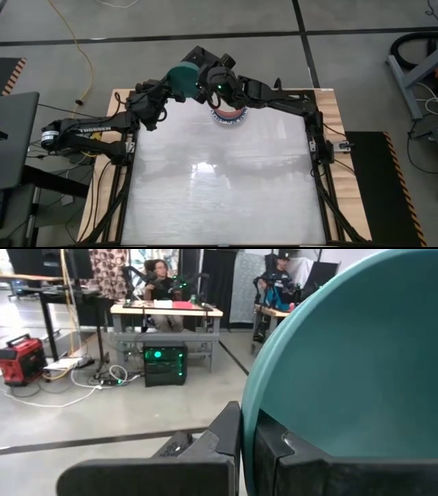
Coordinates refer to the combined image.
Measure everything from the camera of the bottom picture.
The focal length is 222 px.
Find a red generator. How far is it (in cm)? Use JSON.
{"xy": [22, 358], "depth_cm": 216.9}
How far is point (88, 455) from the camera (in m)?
1.511
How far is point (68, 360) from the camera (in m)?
2.480
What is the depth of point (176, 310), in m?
2.280
